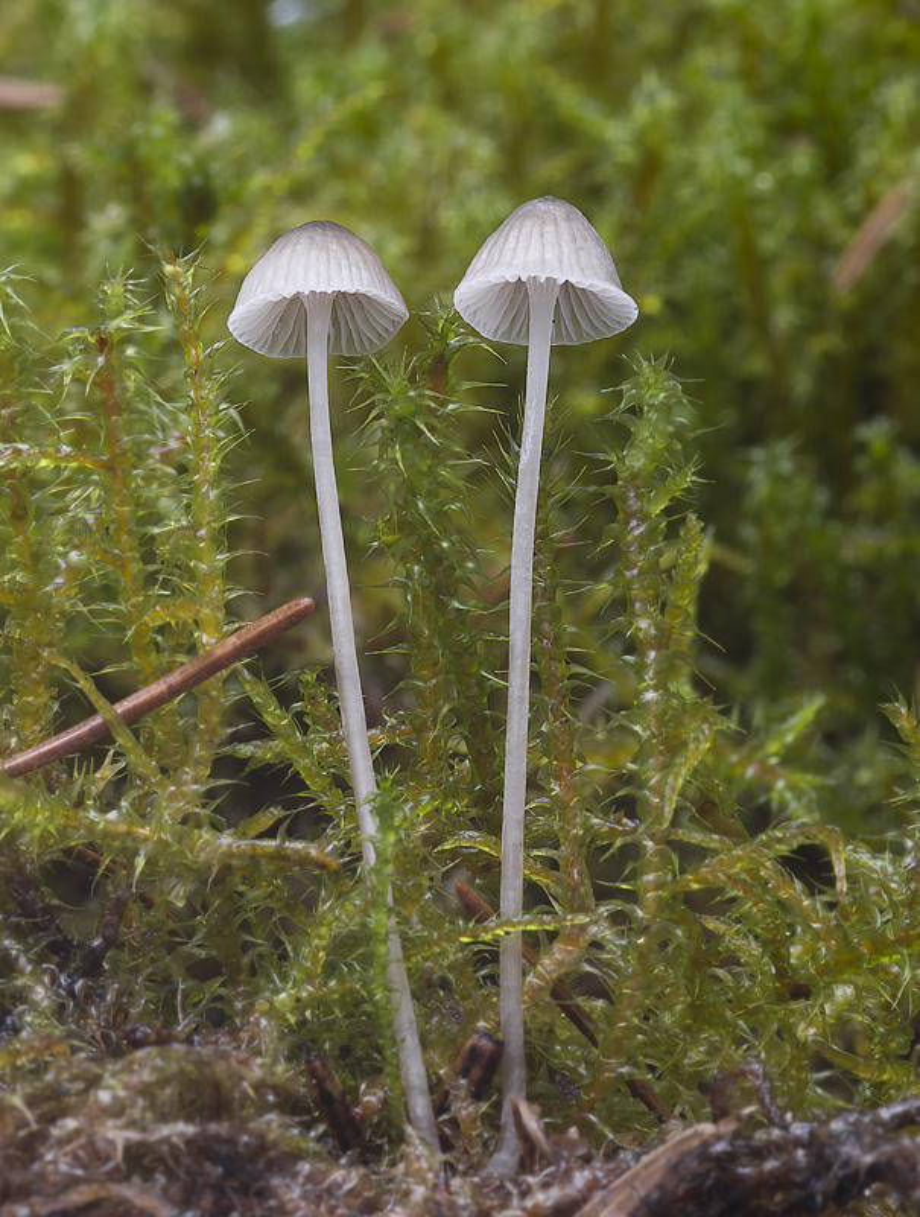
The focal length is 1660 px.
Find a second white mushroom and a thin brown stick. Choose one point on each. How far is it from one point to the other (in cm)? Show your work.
Second white mushroom: pixel (529, 311), depth ≈ 10.0 cm
Thin brown stick: pixel (564, 1004), depth ≈ 9.7 cm
Gap in the image plane ≈ 4.1 cm
Depth gap = 10.0 − 9.7 = 0.3 cm
Straight-line distance = √(gap in the image plane² + depth gap²) = √(4.1² + 0.3²) = 4.1 cm
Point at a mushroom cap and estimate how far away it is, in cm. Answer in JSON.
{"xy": [543, 260], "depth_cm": 8.9}
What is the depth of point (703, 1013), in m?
0.098
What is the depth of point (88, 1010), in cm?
9.4
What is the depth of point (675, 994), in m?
0.097
